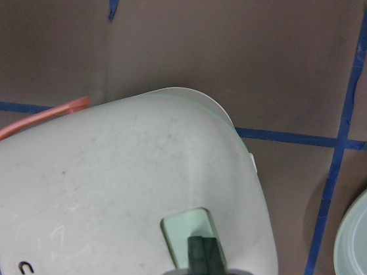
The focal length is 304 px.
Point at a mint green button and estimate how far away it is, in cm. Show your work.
Location: (181, 233)
Edges: (167, 245), (214, 228)
Span in pixels = √((214 − 167)² + (245 − 228)²) = 50 px
Real span ≈ 2.6 cm
Distance from the camera = focal length × real span ÷ span in pixels = 304 × 2.6 ÷ 50 = 15.8 cm
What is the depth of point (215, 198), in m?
0.153
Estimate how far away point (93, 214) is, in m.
0.155
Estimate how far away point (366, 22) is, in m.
0.280
